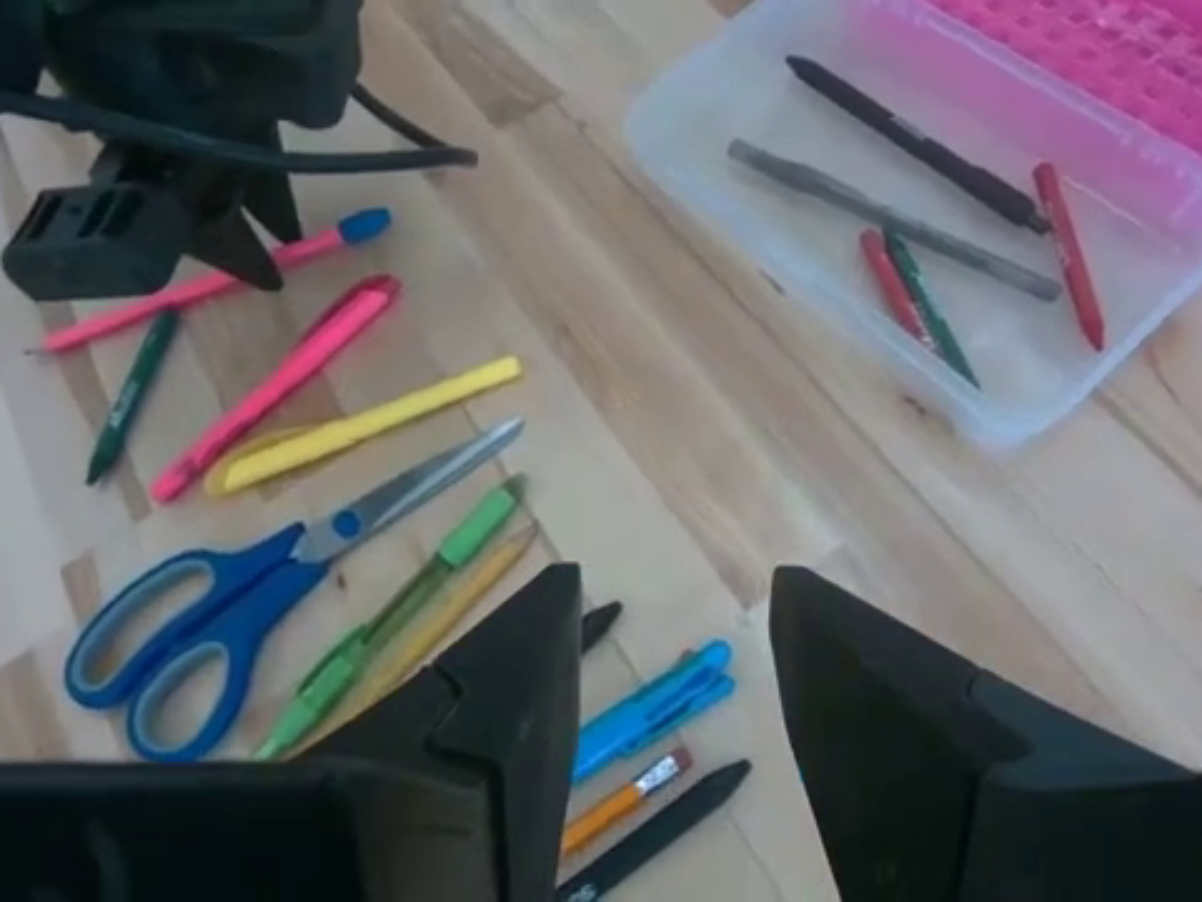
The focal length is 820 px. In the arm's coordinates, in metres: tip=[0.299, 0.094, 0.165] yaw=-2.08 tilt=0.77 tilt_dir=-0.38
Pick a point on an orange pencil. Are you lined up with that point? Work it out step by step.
Orange pencil: pixel (667, 767)
Going straight down, the gripper lands at: (702, 726)
Gap right in the image ≈ -0.012 m
Gap up in the image ≈ -0.014 m
Image right, in the arm's axes = (cos(yaw), sin(yaw)) = (cos(-2.08), sin(-2.08)) = (-0.487, -0.873)
Image up, in the arm's axes = (-sin(yaw), cos(yaw)) = (0.873, -0.487)
Move = gap right × image right + gap up × image up = -0.012 × (-0.487, -0.873) + (-0.014) × (0.873, -0.487) = (-0.006, 0.017) m
Goal = tip + move = (0.299, 0.094) + (-0.006, 0.017) = (0.293, 0.111) m
Length of the move = √((-0.006)² + 0.017²) = 0.018 m
Lined up (within 0.02 m)? 0.018 < 0.02, so yes
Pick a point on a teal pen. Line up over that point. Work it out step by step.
Teal pen: pixel (156, 342)
Going straight down, the gripper lands at: (702, 726)
Gap right in the image ≈ -0.241 m
Gap up in the image ≈ 0.171 m
Image right, in the arm's axes = (cos(yaw), sin(yaw)) = (cos(-2.08), sin(-2.08)) = (-0.487, -0.873)
Image up, in the arm's axes = (-sin(yaw), cos(yaw)) = (0.873, -0.487)
Move = gap right × image right + gap up × image up = -0.241 × (-0.487, -0.873) + 0.171 × (0.873, -0.487) = (0.267, 0.127) m
Goal = tip + move = (0.299, 0.094) + (0.267, 0.127) = (0.566, 0.221) m
Length of the move = √(0.267² + 0.127²) = 0.296 m
Lined up before moving (within 0.02 m)? 0.296 ≥ 0.02, so no
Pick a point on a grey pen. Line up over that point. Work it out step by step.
Grey pen: pixel (790, 174)
Going straight down, the gripper lands at: (702, 726)
Gap right in the image ≈ 0.050 m
Gap up in the image ≈ 0.232 m
Image right, in the arm's axes = (cos(yaw), sin(yaw)) = (cos(-2.08), sin(-2.08)) = (-0.487, -0.873)
Image up, in the arm's axes = (-sin(yaw), cos(yaw)) = (0.873, -0.487)
Move = gap right × image right + gap up × image up = 0.050 × (-0.487, -0.873) + 0.232 × (0.873, -0.487) = (0.178, -0.157) m
Goal = tip + move = (0.299, 0.094) + (0.178, -0.157) = (0.477, -0.063) m
Length of the move = √(0.178² + (-0.157)²) = 0.237 m
Lined up before moving (within 0.02 m)? 0.237 ≥ 0.02, so no
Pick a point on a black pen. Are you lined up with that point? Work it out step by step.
Black pen: pixel (980, 184)
Going straight down, the gripper lands at: (702, 726)
Gap right in the image ≈ 0.127 m
Gap up in the image ≈ 0.214 m
Image right, in the arm's axes = (cos(yaw), sin(yaw)) = (cos(-2.08), sin(-2.08)) = (-0.487, -0.873)
Image up, in the arm's axes = (-sin(yaw), cos(yaw)) = (0.873, -0.487)
Move = gap right × image right + gap up × image up = 0.127 × (-0.487, -0.873) + 0.214 × (0.873, -0.487) = (0.125, -0.215) m
Goal = tip + move = (0.299, 0.094) + (0.125, -0.215) = (0.424, -0.121) m
Length of the move = √(0.125² + (-0.215)²) = 0.249 m
Lined up (within 0.02 m)? 0.249 ≥ 0.02, so no
